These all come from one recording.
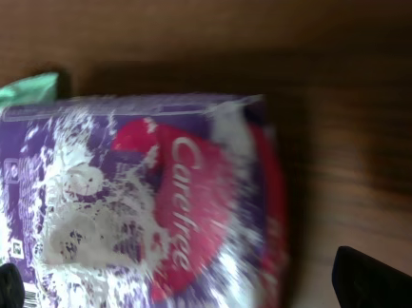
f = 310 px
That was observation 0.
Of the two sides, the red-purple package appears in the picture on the left.
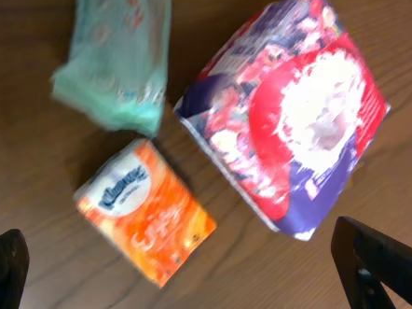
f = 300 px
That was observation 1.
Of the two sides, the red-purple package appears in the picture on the right.
